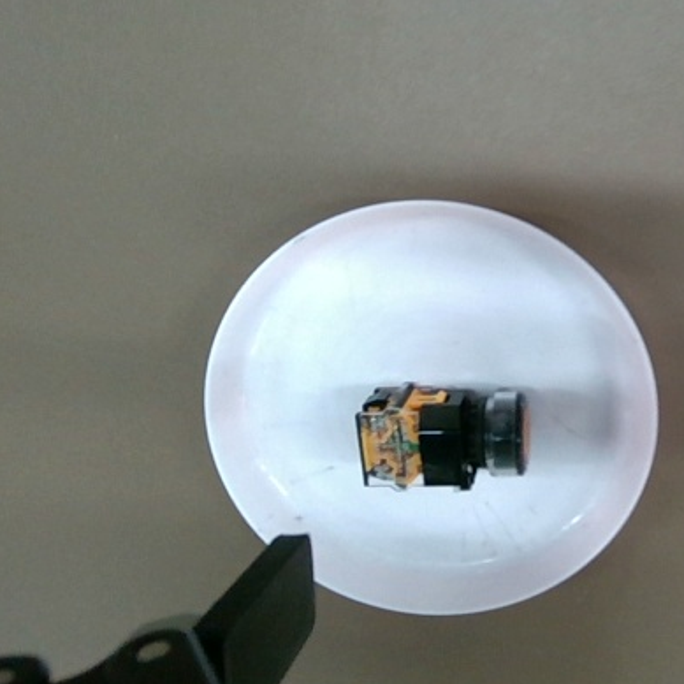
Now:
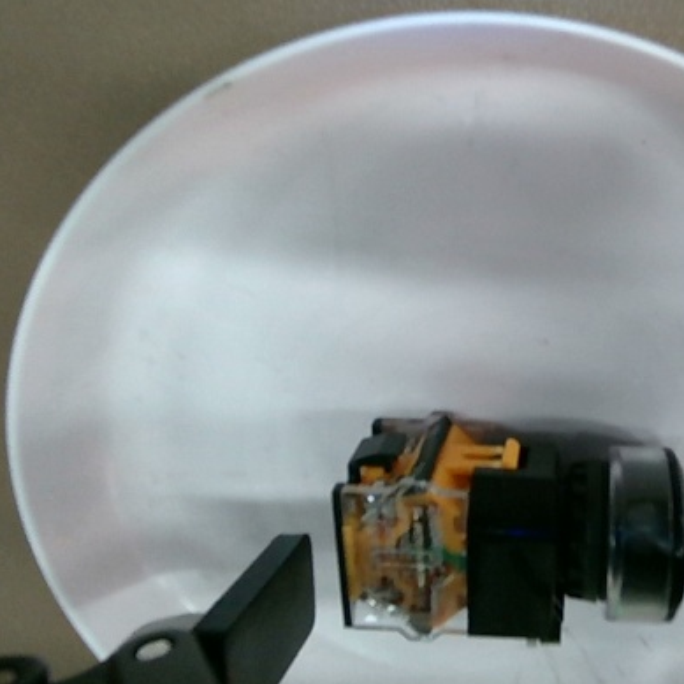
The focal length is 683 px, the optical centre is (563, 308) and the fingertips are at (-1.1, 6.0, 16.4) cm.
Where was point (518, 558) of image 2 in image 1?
[444, 445]
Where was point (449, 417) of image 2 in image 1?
[412, 385]
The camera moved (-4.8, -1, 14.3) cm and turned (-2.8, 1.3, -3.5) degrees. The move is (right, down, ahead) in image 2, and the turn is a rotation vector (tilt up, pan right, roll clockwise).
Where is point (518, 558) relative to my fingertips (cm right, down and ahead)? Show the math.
Same point in image 1: (444, 445)
Lens distortion: small
Corrected for the turn = (444, 445) rotated by (2.8, -1.3, 3.5) degrees = (422, 403)
Disparity in y = 403 - 558 = -155 px
Pixels from centre = 403 - 308 = 95 px
Depth = (focal length · move down - pixels from centre · move ahead) / disparity = (683 · (-1) - 95 · 14.3) / (-155) = (-683 - 1358.5) / (-155) = -2041.5 / (-155) = 13.2 cm
Right of the camera = (x - centre x) · depth / focal length = (518 - 563) · 13.2 / 683 = -0.9 cm
Down from the camera = (y - centre y) · depth / focal length = (558 - 308) · 13.2 / 683 = 4.8 cm
Offset = (right, down, depth) - fingertips = (-0.9, 4.8, 13.2) - (-1.1, 6.0, 16.4) = (0.2, -1.2, -3.2) cm
Between the fingers? maybe
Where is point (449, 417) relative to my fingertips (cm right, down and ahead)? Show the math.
Same point in image 1: (412, 385)
Lens distortion: small
Corrected for the turn = (412, 385) rotated by (2.8, -1.3, 3.5) degrees = (393, 342)
Disparity in y = 342 - 417 = -75 px
Pixels from centre = 342 - 308 = 34 px
Depth = (focal length · move down - pixels from centre · move ahead) / disparity = (683 · (-1) - 34 · 14.3) / (-75) = (-683 - 486.2) / (-75) = -1169.2 / (-75) = 15.6 cm
Right of the camera = (x - centre x) · depth / focal length = (449 - 563) · 15.6 / 683 = -2.6 cm
Down from the camera = (y - centre y) · depth / focal length = (417 - 308) · 15.6 / 683 = 2.5 cm
Offset = (right, down, depth) - fingertips = (-2.6, 2.5, 15.6) - (-1.1, 6.0, 16.4) = (-1.5, -3.5, -0.8) cm
Between the fingers? no
